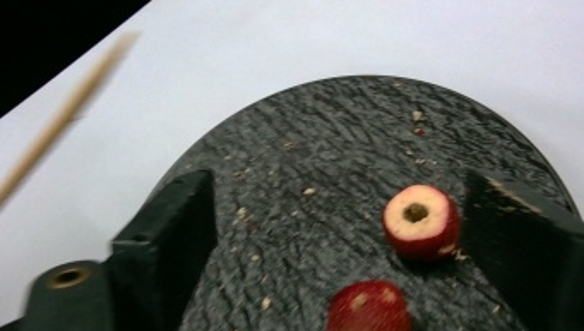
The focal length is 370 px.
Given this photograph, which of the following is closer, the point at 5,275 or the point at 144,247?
the point at 144,247

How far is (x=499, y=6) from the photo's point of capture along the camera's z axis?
0.786ft

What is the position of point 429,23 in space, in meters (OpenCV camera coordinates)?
(0.097, -0.100, 0.255)

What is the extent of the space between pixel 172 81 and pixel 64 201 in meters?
0.129

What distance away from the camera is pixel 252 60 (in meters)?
0.308

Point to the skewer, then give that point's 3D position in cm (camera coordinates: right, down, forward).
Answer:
[38,148], at (-22.9, -1.6, 34.6)

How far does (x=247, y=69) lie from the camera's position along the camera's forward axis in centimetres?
30.3

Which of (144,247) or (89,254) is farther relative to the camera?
(89,254)

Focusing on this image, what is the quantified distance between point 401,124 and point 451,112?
0.025 m

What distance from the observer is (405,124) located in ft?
0.631

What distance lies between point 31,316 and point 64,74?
0.438 m

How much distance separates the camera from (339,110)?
8.38 inches

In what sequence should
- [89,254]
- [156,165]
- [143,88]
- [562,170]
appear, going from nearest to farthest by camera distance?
[562,170] → [89,254] → [156,165] → [143,88]

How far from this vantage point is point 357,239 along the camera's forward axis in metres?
0.172

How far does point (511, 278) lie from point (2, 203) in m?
0.369

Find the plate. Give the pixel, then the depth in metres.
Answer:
(333, 134), 0.208 metres

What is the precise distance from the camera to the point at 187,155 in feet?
0.752

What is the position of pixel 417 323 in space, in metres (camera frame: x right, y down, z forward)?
(0.048, 0.061, 0.142)

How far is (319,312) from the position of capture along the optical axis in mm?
160
